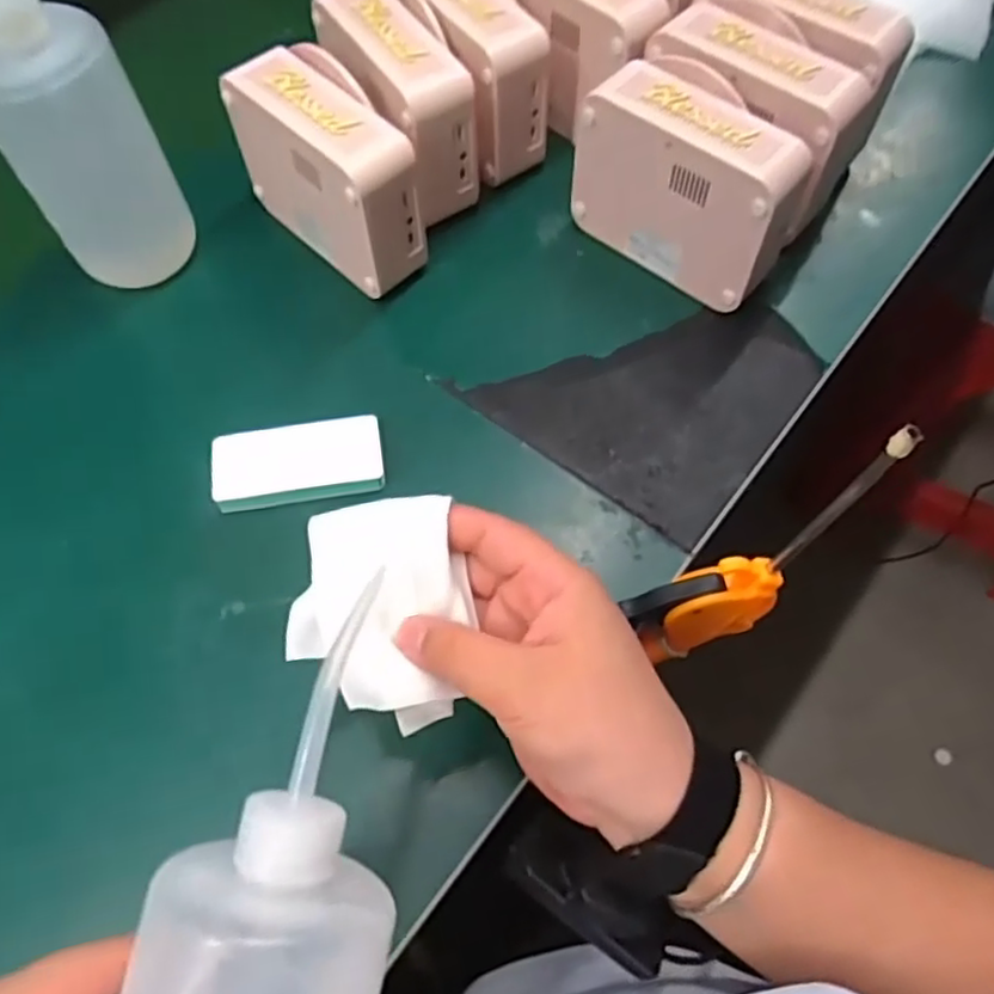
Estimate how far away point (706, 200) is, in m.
0.438
